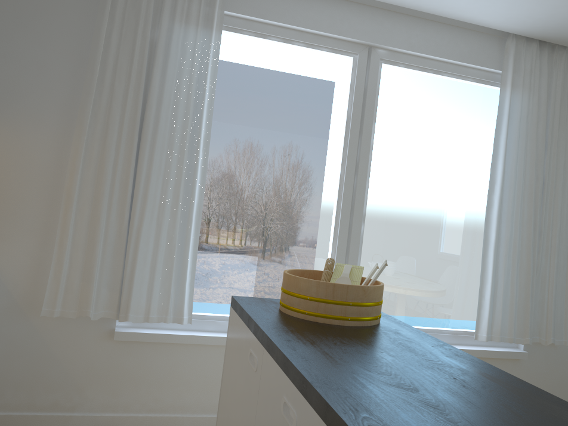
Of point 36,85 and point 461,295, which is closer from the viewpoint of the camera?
point 36,85

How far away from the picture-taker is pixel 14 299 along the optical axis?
2879 millimetres

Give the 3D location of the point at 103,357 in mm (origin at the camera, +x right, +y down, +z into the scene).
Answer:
(-1003, 802, 3007)

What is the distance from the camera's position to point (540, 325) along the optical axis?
365 cm

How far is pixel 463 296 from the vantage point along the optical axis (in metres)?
3.70

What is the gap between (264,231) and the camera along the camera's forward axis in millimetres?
3316

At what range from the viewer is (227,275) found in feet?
10.7

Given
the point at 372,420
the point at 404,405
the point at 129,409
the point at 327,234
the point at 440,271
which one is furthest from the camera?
the point at 440,271

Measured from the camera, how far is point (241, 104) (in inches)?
128

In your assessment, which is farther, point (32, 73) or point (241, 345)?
point (32, 73)

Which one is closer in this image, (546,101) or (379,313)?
(379,313)

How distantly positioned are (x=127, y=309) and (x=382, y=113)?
2.01 m

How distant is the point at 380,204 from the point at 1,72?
237 cm

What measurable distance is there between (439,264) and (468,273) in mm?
240

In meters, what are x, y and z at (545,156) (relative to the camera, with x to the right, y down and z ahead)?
(1.84, -0.40, 3.66)

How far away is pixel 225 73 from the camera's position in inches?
127

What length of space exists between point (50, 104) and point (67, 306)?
1.10 m

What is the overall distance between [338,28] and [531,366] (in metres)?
2.68

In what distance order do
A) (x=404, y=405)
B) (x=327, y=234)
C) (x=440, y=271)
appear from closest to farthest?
(x=404, y=405), (x=327, y=234), (x=440, y=271)

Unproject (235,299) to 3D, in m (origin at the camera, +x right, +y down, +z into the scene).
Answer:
(-0.19, 0.33, 2.07)

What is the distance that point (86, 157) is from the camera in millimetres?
2889

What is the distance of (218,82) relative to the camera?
10.5 ft

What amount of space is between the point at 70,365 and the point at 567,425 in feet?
8.52
